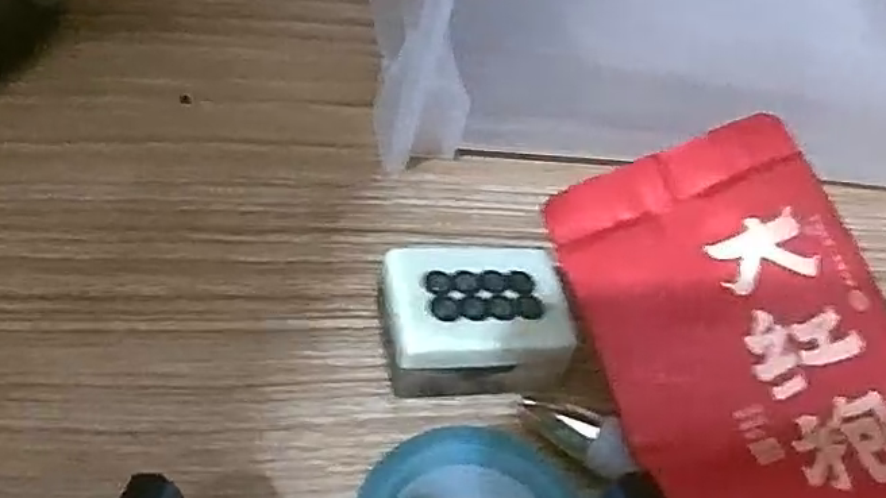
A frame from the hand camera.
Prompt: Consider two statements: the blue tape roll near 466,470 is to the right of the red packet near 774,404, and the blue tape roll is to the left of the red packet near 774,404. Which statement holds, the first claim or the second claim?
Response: the second claim

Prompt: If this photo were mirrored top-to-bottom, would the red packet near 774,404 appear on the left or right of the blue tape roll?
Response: right

